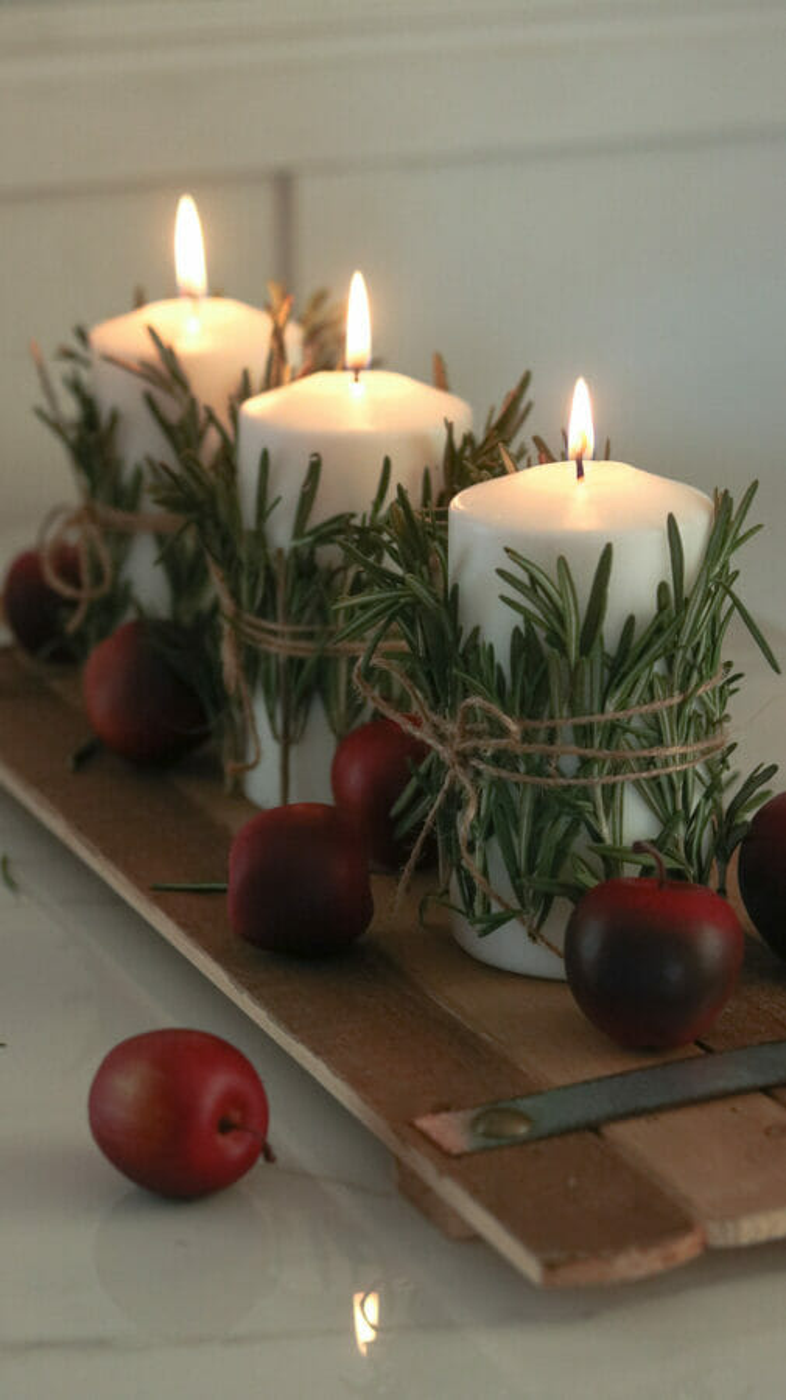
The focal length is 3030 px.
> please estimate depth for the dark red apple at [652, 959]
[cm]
76.9
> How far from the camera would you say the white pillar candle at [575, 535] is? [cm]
80.2
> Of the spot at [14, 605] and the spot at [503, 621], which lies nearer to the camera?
spot at [503, 621]
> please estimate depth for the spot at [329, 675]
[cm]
92.9
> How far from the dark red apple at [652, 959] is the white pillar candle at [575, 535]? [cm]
11.6
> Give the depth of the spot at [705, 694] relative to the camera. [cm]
83.0
